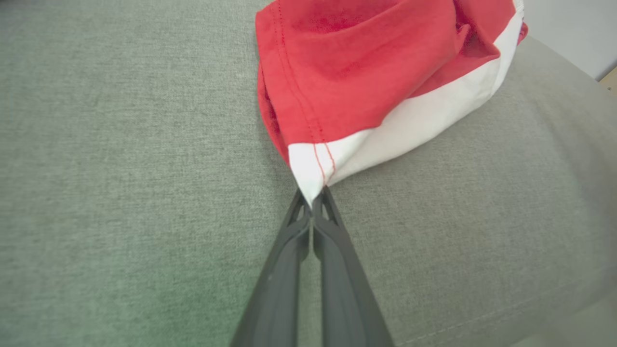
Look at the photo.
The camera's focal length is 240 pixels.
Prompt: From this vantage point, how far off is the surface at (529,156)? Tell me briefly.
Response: Looks like 186 millimeters.

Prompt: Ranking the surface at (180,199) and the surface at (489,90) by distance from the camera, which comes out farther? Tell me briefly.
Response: It's the surface at (489,90).

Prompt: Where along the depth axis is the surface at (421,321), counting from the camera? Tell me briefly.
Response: Roughly 115 millimeters.

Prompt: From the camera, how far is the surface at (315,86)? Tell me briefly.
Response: I'd estimate 140 millimeters.

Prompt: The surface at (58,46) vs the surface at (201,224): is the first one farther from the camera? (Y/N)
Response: Y

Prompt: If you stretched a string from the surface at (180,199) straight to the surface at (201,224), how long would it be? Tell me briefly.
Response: Straight line: 16 millimeters.

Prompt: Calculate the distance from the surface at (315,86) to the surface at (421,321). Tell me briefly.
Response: Around 140 millimeters, point to point.

